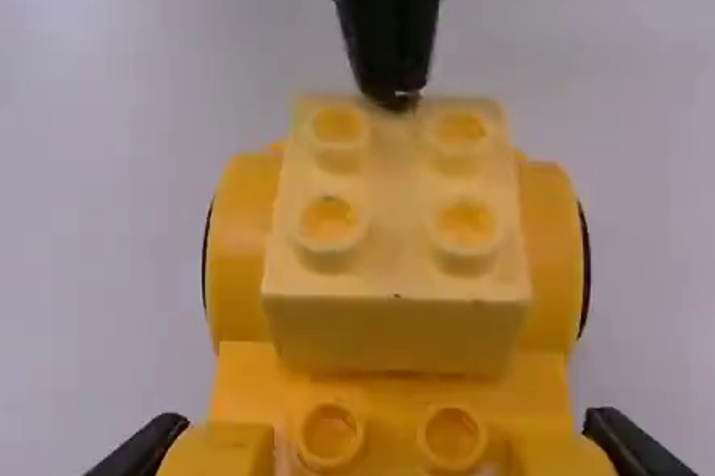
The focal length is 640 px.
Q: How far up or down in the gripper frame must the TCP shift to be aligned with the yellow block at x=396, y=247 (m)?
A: 0.036 up
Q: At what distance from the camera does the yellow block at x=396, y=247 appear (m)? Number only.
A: 0.077
